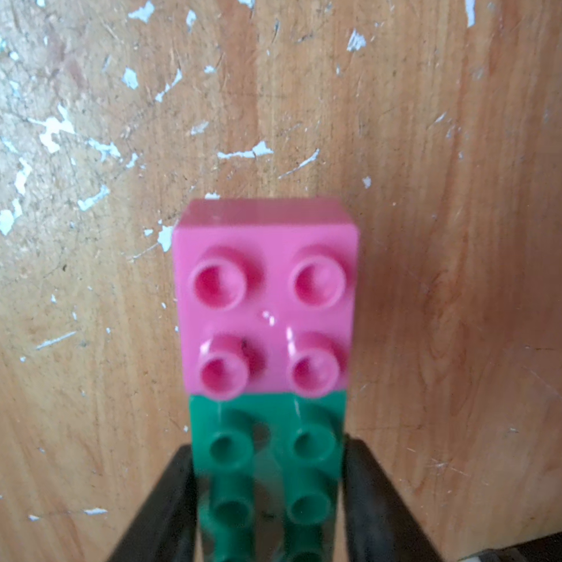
(1) how should the end effector move to reach the green brick at column 265, row 440, relative to itself
Solution: 0.002 metres left; 0.018 metres up; 0.008 metres back
(2) To line the hand up with the pink brick at column 265, row 255, how far left or right, and how far up or down?
Solution: 0.002 metres left; 0.056 metres up
